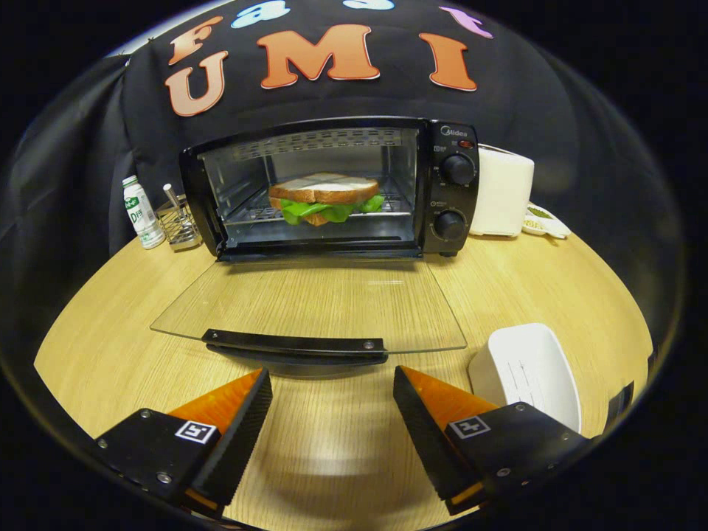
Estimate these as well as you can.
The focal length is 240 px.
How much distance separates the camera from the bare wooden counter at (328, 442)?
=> Roughly 130 mm.
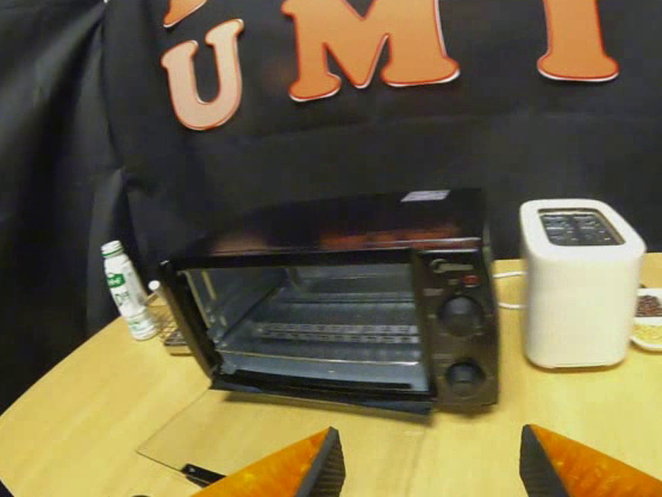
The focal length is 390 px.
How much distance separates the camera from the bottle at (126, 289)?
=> Roughly 577 mm.
